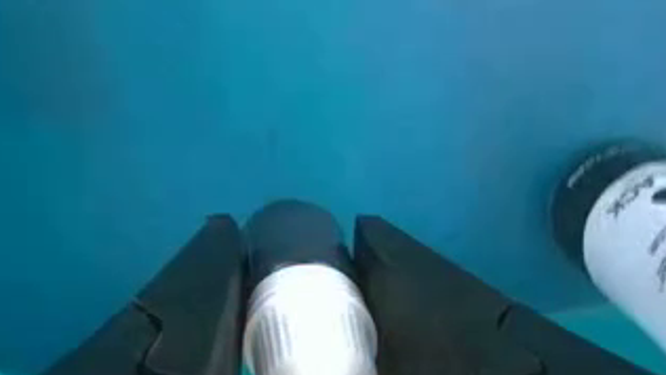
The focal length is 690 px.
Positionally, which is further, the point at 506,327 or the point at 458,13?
the point at 458,13

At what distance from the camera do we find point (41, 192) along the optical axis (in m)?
0.173

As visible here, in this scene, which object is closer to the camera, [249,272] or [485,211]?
[249,272]

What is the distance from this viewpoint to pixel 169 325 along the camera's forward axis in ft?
0.228

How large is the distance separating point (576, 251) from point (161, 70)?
110 mm

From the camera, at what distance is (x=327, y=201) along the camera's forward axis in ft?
0.587

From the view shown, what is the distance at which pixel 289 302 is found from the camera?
8.4 centimetres

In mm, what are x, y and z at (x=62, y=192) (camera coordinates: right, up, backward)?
(-71, -2, -173)

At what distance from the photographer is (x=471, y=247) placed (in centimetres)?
18.5

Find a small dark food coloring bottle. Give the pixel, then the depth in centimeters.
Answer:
[291, 230], 9.9 centimeters

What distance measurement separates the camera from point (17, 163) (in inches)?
6.72

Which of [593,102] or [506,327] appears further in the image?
[593,102]

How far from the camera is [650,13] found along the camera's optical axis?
173 mm

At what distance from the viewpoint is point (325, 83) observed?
0.562 feet

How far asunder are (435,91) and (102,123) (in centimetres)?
8.5

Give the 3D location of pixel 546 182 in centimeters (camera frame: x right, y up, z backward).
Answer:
(5.3, 0.2, -18.2)

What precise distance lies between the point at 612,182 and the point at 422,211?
0.044m

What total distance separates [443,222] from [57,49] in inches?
4.25
